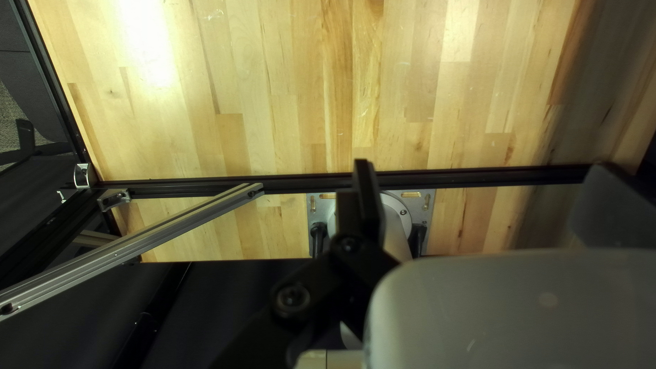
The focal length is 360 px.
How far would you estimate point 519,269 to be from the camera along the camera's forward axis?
7.4 centimetres

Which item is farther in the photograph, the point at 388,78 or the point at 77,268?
the point at 388,78

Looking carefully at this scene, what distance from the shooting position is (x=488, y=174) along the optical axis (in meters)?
0.503

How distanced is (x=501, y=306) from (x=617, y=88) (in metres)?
0.526

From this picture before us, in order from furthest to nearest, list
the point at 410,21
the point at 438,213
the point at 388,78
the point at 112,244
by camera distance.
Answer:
the point at 438,213
the point at 388,78
the point at 410,21
the point at 112,244

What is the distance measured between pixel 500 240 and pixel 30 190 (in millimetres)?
1404

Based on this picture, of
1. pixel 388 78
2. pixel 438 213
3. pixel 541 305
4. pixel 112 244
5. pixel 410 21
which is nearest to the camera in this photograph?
pixel 541 305

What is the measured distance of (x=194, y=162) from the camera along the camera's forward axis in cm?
50.6

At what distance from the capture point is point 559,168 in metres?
0.500

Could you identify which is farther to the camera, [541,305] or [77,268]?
[77,268]

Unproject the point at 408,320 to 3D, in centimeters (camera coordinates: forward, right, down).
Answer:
(6.6, 1.5, 2.5)

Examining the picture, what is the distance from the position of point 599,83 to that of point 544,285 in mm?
501

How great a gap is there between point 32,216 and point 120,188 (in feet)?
2.650

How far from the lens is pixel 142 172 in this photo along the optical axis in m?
0.514

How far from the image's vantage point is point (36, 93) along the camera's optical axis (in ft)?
2.256

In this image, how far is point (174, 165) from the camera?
20.00 inches

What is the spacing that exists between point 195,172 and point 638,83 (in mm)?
585

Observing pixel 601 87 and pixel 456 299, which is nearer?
pixel 456 299

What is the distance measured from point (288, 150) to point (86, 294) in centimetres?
61.5

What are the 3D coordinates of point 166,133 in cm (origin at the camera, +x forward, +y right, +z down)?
(48.3, -21.2, -6.6)

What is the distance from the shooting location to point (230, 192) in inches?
18.84

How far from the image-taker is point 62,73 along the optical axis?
44.4 centimetres

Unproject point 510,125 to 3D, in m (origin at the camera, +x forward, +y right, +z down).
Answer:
(0.476, 0.244, -0.075)
